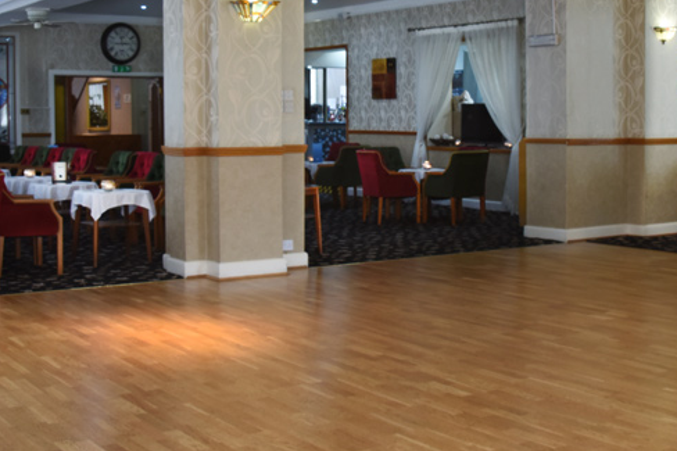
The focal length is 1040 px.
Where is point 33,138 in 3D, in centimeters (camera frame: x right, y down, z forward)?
(-491, -142, 1691)

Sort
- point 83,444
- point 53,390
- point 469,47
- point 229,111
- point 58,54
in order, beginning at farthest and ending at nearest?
point 58,54 → point 469,47 → point 229,111 → point 53,390 → point 83,444

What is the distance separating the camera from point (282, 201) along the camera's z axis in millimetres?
8835

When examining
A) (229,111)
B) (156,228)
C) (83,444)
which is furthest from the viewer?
(156,228)

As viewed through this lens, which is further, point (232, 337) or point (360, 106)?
point (360, 106)

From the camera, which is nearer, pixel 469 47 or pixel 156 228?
pixel 156 228

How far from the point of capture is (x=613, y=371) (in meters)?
5.33

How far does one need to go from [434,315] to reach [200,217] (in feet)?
8.39

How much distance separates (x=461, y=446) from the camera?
4.18m

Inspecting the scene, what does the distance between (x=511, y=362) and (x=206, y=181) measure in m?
3.75

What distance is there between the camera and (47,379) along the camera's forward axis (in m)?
5.33

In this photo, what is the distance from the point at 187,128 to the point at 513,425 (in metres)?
4.77

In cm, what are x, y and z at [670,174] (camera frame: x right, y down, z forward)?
(357, -55, 1101)

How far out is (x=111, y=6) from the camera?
1540 centimetres

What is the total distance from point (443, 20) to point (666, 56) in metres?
3.86

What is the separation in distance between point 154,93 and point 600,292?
11.6 metres

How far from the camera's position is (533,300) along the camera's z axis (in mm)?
7329

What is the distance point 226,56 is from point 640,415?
192 inches

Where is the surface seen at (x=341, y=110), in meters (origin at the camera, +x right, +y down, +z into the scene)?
(0.06, -1.89, 16.95)

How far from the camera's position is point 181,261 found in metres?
8.63

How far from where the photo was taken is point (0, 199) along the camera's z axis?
7.99 metres

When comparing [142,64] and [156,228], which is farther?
[142,64]

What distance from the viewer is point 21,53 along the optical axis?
16.6 metres
